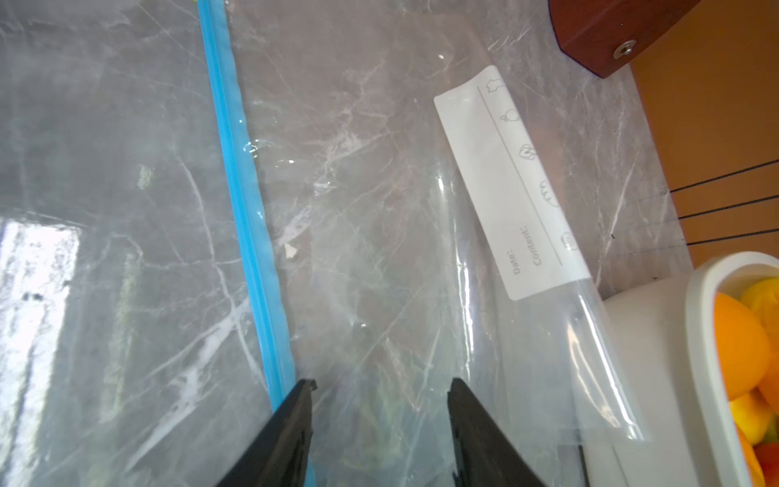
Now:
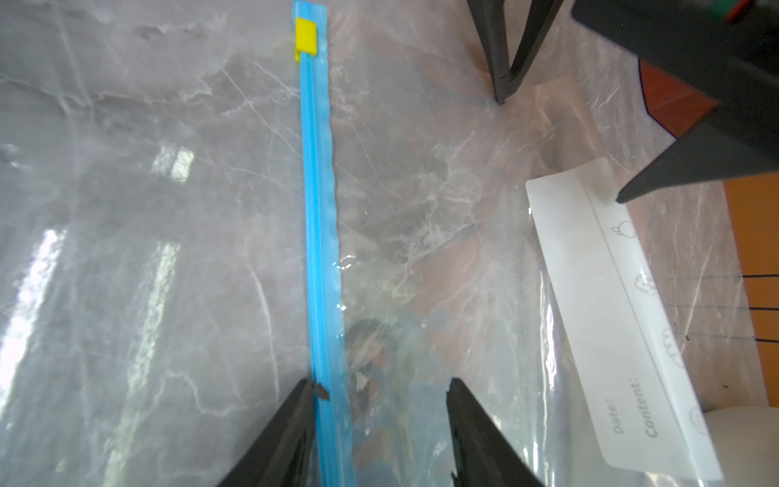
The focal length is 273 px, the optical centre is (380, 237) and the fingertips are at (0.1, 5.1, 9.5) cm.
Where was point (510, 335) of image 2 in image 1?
[431, 223]
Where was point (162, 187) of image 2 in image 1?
[93, 95]
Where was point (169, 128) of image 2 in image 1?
[94, 49]
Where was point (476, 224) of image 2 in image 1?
[391, 134]
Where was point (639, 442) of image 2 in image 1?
[530, 273]
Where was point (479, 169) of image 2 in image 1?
[391, 91]
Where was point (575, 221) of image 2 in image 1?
[475, 119]
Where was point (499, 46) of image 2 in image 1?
out of view
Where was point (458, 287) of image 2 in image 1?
[378, 183]
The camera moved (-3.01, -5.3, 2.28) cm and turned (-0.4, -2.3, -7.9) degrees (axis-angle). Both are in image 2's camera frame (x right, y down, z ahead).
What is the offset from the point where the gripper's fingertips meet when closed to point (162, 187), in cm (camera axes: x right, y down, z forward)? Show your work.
Match in image 1: (93, 95)
Lens distortion: small
Without the rotation = (93, 95) rotated by (0.4, 2.3, 7.9) degrees = (135, 62)
Shift in y = 62 - 187 = -125 px
Pixels from centre = 62 - 237 = -175 px
Depth = (focal length * move down - pixels from centre * move ahead) / shift = (273 * (-5.3) - (-175) * 2.28) / (-125) = (-1446.9 - (-399)) / (-125) = -1047.9 / (-125) = 8.4 cm
Right of the camera = (x - centre x) * depth / focal length = (162 - 380) * 8.4 / 273 = -6.7 cm
Down from the camera = (y - centre y) * depth / focal length = (187 - 237) * 8.4 / 273 = -1.5 cm
From the fingertips = (right, down, depth) - fingertips = (-6.7, -1.5, 8.4) - (0.1, 5.1, 9.5) = (-6.8, -6.6, -1.1) cm
Between the fingers? no
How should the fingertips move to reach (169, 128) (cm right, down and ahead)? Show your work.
Match in image 1: (94, 49)
Lens distortion: small
Without the rotation = (94, 49) rotated by (0.4, 2.3, 7.9) degrees = (142, 18)
Shift in y = 18 - 128 = -110 px
Pixels from centre = 18 - 237 = -219 px
Depth = (focal length * move down - pixels from centre * move ahead) / shift = (273 * (-5.3) - (-219) * 2.28) / (-110) = (-1446.9 - (-499.32)) / (-110) = -947.58 / (-110) = 8.6 cm
Right of the camera ≈ -6.7 cm
Down from the camera ≈ -3.2 cm
From the fingertips = (right, down, depth) - fingertips = (-6.7, -3.2, 8.6) - (0.1, 5.1, 9.5) = (-6.8, -8.3, -0.9) cm
Between the fingers? no
